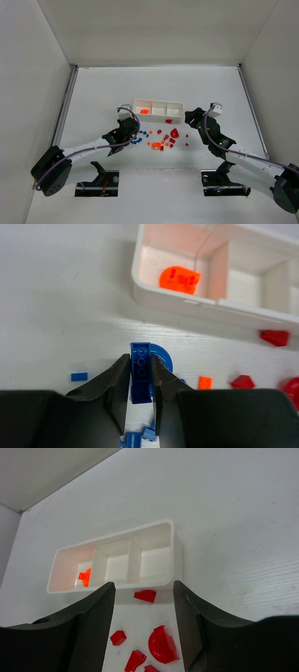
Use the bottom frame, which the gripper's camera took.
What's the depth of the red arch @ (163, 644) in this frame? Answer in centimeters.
25.3cm.

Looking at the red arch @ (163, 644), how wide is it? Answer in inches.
1.5in.

